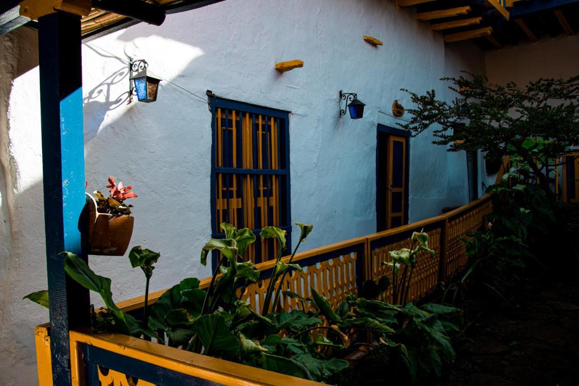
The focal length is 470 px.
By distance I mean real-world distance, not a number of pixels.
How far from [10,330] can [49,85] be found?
6.53 ft

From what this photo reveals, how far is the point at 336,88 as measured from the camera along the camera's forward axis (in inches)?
268

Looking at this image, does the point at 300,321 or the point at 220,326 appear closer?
the point at 220,326

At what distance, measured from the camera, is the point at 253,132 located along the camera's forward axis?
5266 mm

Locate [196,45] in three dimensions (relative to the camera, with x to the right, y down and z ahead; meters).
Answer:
(-0.93, -1.47, 4.65)

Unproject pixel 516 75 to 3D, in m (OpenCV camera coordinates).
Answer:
(6.28, -3.25, 12.88)

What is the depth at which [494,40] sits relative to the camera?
1228 centimetres

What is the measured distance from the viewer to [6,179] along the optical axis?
321 centimetres

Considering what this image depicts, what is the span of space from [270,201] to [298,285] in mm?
2098

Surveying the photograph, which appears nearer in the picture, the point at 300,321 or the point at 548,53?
the point at 300,321

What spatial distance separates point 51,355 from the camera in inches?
84.5

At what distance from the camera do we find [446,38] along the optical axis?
35.1ft

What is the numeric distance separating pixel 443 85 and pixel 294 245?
6.59 meters

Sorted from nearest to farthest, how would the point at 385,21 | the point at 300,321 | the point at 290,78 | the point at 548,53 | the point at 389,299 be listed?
the point at 300,321, the point at 389,299, the point at 290,78, the point at 385,21, the point at 548,53

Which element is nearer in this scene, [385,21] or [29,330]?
[29,330]

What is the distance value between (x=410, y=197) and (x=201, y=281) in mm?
6835

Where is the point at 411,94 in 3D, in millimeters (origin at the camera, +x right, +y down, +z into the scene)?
(2383, -1912, 9078)

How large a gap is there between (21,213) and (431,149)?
8.35m

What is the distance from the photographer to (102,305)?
3824 mm

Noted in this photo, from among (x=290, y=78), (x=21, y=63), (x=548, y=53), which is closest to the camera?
(x=21, y=63)

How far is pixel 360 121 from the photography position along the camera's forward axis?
7395mm

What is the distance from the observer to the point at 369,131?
767 centimetres

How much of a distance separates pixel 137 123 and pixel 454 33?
29.3 feet
